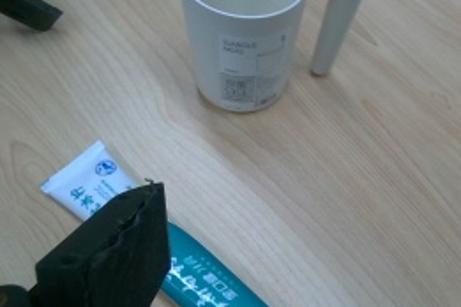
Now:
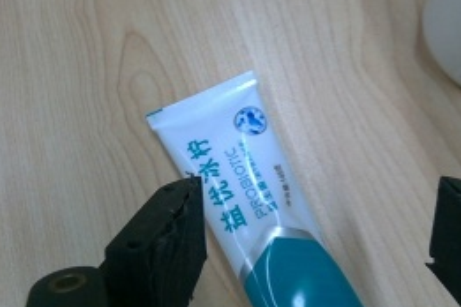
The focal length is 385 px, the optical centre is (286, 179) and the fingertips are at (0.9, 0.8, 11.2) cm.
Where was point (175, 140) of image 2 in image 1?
[62, 193]
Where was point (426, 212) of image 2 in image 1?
[239, 192]
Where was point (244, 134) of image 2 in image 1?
[103, 176]
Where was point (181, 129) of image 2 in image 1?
[64, 187]
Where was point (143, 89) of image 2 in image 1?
[33, 173]
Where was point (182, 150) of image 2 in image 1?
[68, 197]
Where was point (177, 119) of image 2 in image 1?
[60, 182]
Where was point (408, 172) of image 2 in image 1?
[214, 167]
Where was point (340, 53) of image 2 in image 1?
[153, 114]
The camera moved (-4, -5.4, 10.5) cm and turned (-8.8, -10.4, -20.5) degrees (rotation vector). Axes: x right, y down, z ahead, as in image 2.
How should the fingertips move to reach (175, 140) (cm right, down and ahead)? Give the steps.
In image 1: (62, 193)
Lens distortion: small
Without the rotation = (62, 193) rotated by (8.8, 10.4, 20.5) degrees = (161, 73)
Disparity in y = 73 - 140 = -67 px
Pixels from centre = 73 - 179 = -106 px
Depth = (focal length * move down - pixels from centre * move ahead) / disparity = (385 * (-5.4) - (-106) * 10.5) / (-67) = (-2079 - (-1113)) / (-67) = -966 / (-67) = 14.4 cm
Right of the camera = (x - centre x) * depth / focal length = (175 - 286) * 14.4 / 385 = -4.2 cm
Down from the camera = (y - centre y) * depth / focal length = (140 - 179) * 14.4 / 385 = -1.5 cm
Offset = (right, down, depth) - fingertips = (-4.2, -1.5, 14.4) - (0.9, 0.8, 11.2) = (-5.1, -2.3, 3.2) cm
Between the fingers? no
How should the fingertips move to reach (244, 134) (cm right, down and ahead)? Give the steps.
In image 1: (103, 176)
Lens distortion: small
Without the rotation = (103, 176) rotated by (8.8, 10.4, 20.5) degrees = (200, 70)
Disparity in y = 70 - 134 = -64 px
Pixels from centre = 70 - 179 = -109 px
Depth = (focal length * move down - pixels from centre * move ahead) / disparity = (385 * (-5.4) - (-109) * 10.5) / (-64) = (-2079 - (-1144.5)) / (-64) = -934.5 / (-64) = 14.6 cm
Right of the camera = (x - centre x) * depth / focal length = (244 - 286) * 14.6 / 385 = -1.6 cm
Down from the camera = (y - centre y) * depth / focal length = (134 - 179) * 14.6 / 385 = -1.7 cm
Offset = (right, down, depth) - fingertips = (-1.6, -1.7, 14.6) - (0.9, 0.8, 11.2) = (-2.5, -2.5, 3.4) cm
Between the fingers? no
